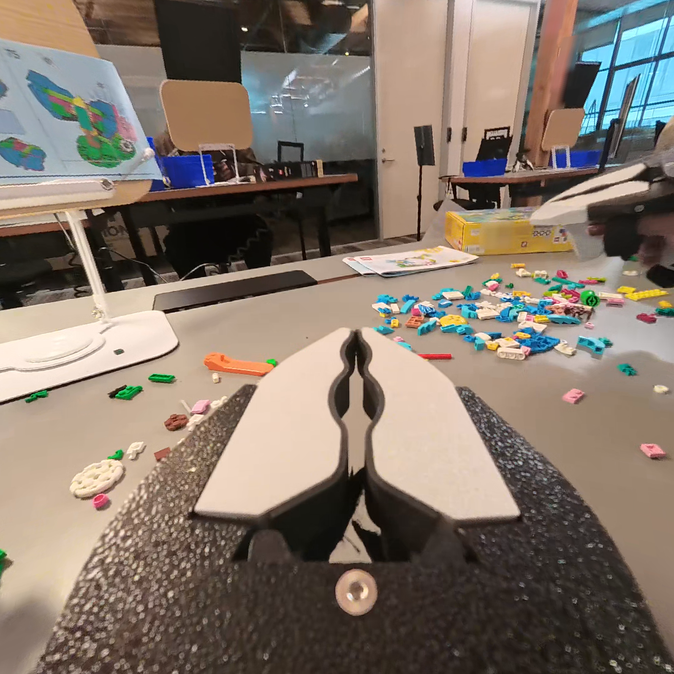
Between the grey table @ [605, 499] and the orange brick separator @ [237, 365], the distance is 0.30 metres.
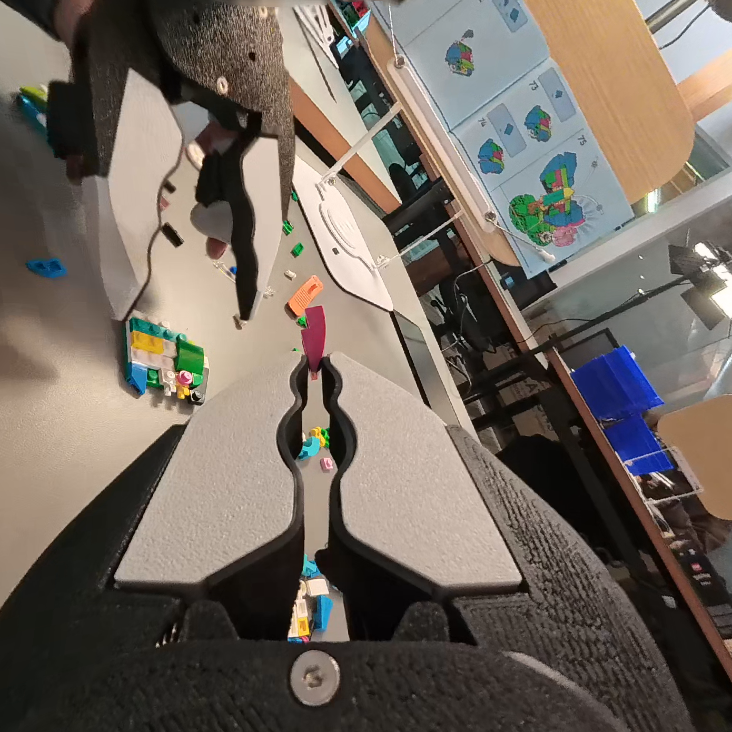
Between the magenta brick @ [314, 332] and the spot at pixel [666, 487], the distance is 1.78 metres.
